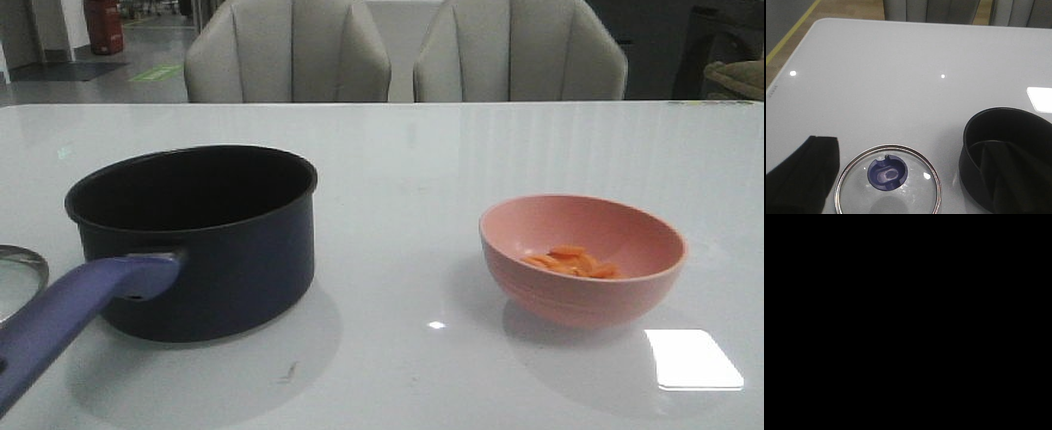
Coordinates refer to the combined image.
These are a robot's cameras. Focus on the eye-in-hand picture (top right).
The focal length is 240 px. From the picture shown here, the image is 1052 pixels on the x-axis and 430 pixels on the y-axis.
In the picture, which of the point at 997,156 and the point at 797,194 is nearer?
the point at 797,194

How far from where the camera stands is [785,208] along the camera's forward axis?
2.64 inches

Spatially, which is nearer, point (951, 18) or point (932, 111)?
point (932, 111)

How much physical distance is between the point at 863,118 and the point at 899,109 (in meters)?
0.081

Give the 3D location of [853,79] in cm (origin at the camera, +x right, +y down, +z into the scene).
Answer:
(-13.9, -6.9, 60.1)

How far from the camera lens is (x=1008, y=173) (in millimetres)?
83

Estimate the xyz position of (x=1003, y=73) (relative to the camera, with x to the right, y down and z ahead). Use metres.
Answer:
(0.252, -0.089, 0.636)

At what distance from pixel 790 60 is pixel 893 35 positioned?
30.3cm

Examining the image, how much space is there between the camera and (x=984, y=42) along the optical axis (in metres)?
0.748

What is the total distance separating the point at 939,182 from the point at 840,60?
42.7cm

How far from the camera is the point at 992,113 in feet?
1.381

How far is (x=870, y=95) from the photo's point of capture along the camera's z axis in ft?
1.847

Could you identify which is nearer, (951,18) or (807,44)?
(807,44)

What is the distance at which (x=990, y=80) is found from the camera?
2.009 feet

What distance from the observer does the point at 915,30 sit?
2.574ft

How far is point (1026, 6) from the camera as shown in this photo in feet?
3.802

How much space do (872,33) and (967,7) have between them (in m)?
0.586

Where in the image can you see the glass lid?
(888, 188)

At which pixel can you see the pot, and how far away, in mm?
(975, 154), 449 mm
